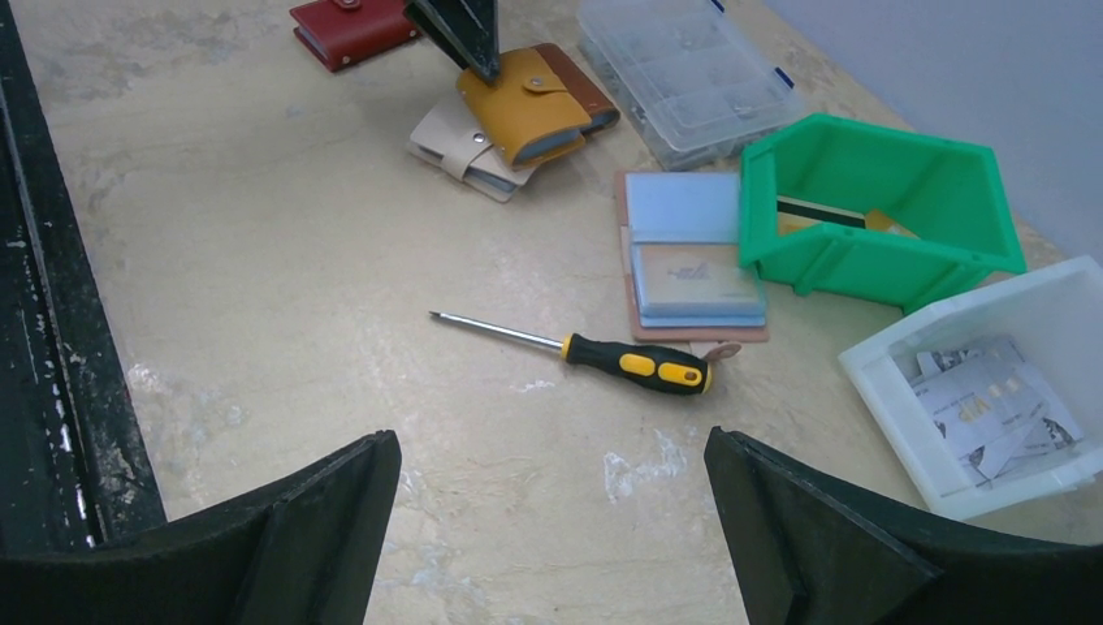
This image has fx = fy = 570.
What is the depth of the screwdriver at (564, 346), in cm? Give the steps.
Physical size ≈ 20.2 cm
Opposite edges: (430, 315), (710, 380)
Apparent size = sqrt((710 - 430)^2 + (380 - 315)^2) = 287 px
Distance from the camera = focal length * physical size / apparent size = 570 * 20.2 / 287 = 40.1 cm
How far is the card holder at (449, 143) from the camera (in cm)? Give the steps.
Physical size ≈ 10.0 cm
Opposite edges: (427, 115), (510, 198)
Apparent size = sqrt((510 - 427)^2 + (198 - 115)^2) = 117 px
Distance from the camera = focal length * physical size / apparent size = 570 * 10.0 / 117 = 48.7 cm
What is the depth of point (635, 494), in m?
0.36
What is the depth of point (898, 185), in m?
0.47
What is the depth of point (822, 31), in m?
0.60
